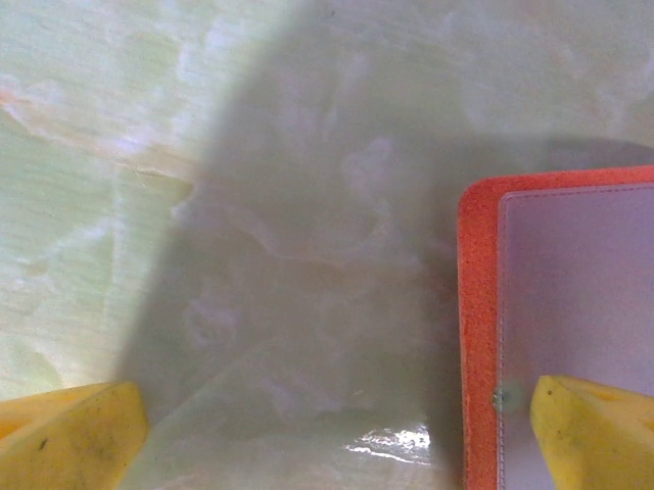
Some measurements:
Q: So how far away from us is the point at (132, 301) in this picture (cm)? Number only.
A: 9.0
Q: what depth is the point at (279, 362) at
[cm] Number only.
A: 9.7
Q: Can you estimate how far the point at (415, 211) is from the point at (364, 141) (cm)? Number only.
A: 2.1
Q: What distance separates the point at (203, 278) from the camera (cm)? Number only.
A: 9.2
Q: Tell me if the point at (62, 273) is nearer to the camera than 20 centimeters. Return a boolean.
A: true
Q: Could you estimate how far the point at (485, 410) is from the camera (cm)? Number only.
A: 9.9
